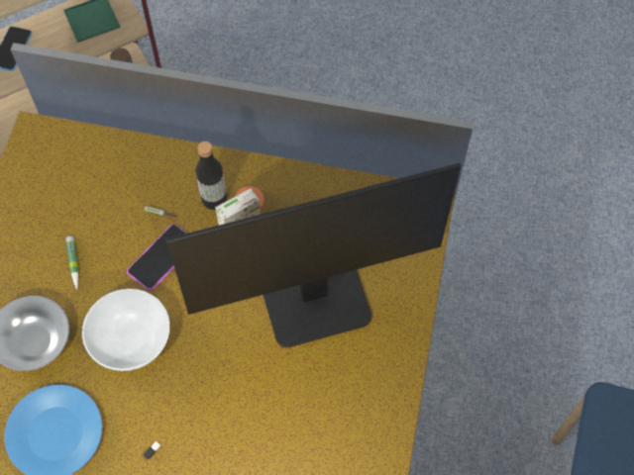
From the lens, the phone located at (155, 260) is about 2.34 m away.
From the lens, the plate located at (52, 430) is about 2.16 m away.
From the lens, the bowl located at (126, 330) is about 2.27 m away.
From the lens, the bottle located at (210, 177) is about 2.27 m away.
From the lens, the surface at (469, 448) is about 2.92 m away.
From the lens, the surface at (95, 407) is about 2.17 m away.
Along the camera's viewing axis, the surface at (168, 320) is 2.21 m out.
